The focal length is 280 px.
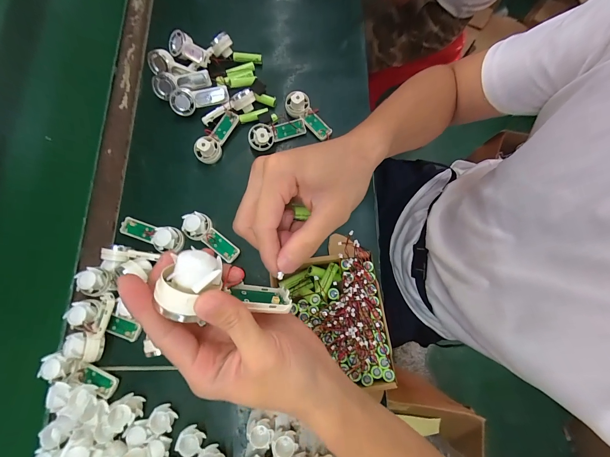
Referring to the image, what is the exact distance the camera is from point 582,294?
9.04 inches

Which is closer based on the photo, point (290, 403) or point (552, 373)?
point (290, 403)

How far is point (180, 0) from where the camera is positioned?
564 mm

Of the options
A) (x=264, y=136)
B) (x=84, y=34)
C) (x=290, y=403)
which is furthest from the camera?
(x=84, y=34)

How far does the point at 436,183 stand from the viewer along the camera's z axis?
1.756ft

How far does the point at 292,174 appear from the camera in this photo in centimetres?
18.6

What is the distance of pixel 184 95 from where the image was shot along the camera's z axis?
0.447 meters

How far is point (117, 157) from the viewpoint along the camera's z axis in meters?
0.454

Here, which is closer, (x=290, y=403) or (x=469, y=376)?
(x=290, y=403)

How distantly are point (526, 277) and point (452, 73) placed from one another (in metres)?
0.245

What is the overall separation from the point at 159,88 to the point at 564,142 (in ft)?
1.746

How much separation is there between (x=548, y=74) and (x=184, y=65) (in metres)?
0.495

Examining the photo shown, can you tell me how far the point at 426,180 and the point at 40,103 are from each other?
1.889m

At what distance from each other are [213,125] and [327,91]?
0.211 m

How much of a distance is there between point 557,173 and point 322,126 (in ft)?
1.051

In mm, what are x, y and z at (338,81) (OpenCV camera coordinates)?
(59, -261, 501)

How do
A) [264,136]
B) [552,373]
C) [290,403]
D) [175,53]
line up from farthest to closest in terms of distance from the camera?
[175,53]
[264,136]
[552,373]
[290,403]

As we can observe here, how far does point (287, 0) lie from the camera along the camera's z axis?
537mm

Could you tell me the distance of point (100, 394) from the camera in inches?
14.05

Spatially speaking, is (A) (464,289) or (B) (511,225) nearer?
(B) (511,225)

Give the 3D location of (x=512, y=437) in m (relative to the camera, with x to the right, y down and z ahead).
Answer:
(0.723, 0.729, 0.985)

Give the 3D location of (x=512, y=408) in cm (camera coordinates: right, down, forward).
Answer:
(74.8, 65.0, 101.8)

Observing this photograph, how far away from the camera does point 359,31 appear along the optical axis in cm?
50.3
